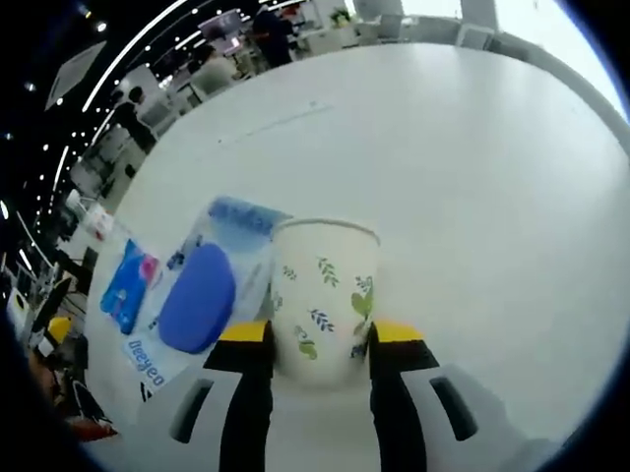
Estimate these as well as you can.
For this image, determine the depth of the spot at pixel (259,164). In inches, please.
around 10.4 inches
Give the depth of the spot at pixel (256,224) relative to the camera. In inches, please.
around 6.7 inches
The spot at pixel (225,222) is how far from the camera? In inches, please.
around 7.2 inches
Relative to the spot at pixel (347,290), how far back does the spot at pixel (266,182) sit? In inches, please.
around 5.9 inches
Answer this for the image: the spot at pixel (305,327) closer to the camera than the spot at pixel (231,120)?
yes
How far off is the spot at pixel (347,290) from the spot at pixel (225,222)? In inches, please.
around 5.6 inches
